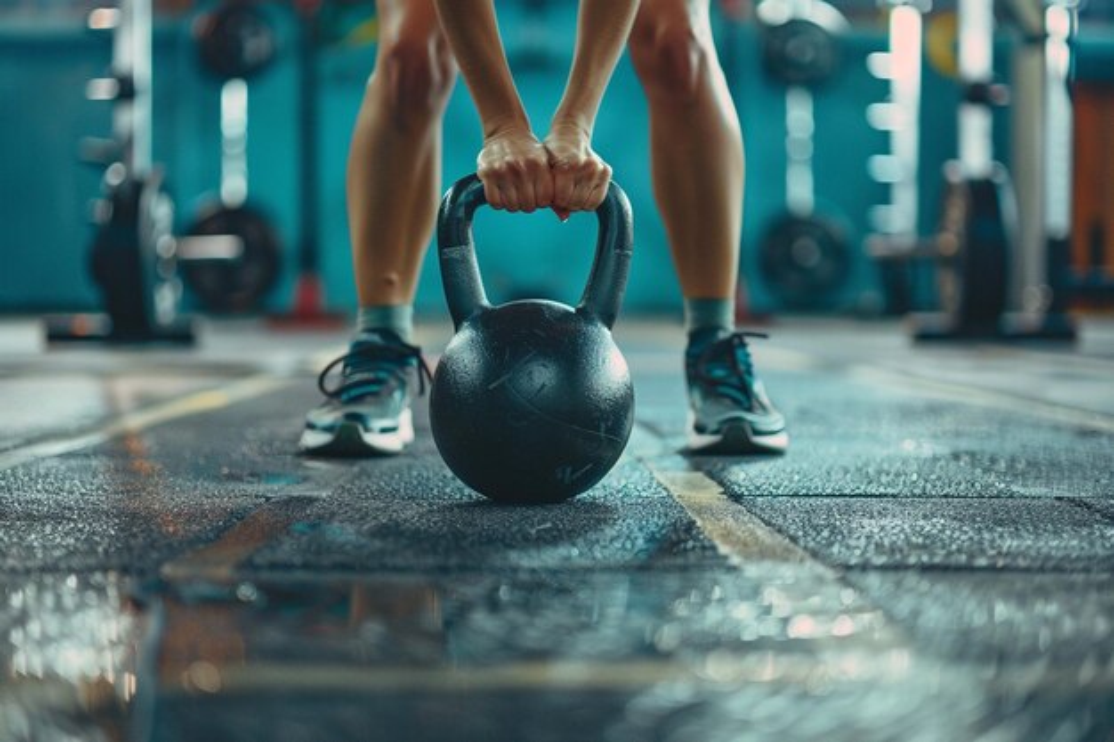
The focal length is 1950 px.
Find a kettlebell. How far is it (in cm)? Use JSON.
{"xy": [532, 367], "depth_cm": 165.3}
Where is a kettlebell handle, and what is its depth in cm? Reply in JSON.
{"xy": [470, 273], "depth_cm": 172.4}
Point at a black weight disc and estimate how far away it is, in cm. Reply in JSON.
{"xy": [974, 250], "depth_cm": 416.6}
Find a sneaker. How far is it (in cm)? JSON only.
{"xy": [367, 399], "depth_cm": 202.9}
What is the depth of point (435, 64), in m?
2.04
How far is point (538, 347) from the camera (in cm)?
165.9
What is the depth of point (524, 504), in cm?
170.0
